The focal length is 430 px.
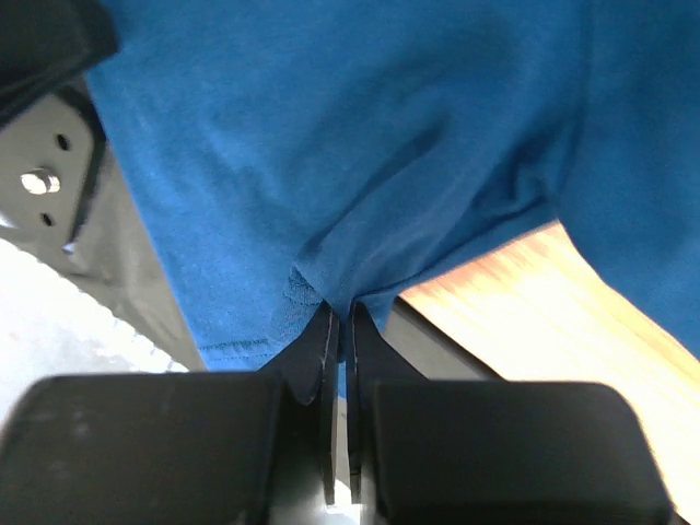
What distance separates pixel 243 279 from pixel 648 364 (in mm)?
140

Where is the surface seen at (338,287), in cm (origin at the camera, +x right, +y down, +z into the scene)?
(-0.4, 0.8, 13.7)

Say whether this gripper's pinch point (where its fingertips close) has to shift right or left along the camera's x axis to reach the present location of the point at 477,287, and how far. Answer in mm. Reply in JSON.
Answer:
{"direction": "right", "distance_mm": 44}

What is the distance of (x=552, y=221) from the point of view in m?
0.119

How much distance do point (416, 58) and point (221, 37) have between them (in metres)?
0.056

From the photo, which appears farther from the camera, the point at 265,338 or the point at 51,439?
the point at 265,338

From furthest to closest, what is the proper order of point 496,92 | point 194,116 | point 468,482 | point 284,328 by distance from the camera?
1. point 284,328
2. point 194,116
3. point 496,92
4. point 468,482

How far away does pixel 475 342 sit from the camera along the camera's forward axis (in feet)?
0.496

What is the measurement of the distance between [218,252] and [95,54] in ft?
0.232

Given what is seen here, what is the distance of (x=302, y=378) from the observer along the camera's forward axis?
0.081 meters

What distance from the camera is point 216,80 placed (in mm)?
127

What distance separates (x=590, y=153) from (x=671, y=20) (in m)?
0.031

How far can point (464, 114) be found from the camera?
112 mm

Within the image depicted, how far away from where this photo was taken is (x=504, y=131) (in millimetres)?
110

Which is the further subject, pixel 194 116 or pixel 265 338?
pixel 265 338

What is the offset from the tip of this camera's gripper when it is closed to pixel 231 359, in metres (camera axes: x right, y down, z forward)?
(-0.048, 0.023, 0.030)

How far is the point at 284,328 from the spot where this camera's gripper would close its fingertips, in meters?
0.027

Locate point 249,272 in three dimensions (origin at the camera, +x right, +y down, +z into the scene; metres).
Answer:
(-0.037, 0.004, 0.158)

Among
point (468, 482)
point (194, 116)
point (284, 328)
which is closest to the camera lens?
point (468, 482)

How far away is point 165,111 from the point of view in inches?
5.37

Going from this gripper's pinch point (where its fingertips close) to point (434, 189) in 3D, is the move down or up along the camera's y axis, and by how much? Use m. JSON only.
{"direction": "up", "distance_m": 0.038}

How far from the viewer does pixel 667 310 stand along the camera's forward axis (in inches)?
4.60

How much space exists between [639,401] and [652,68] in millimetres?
107

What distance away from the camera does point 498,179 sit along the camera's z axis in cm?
11.9

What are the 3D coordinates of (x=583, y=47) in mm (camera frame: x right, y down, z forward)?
(54, -50, 99)

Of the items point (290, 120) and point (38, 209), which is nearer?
point (290, 120)

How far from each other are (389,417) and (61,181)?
0.176 meters
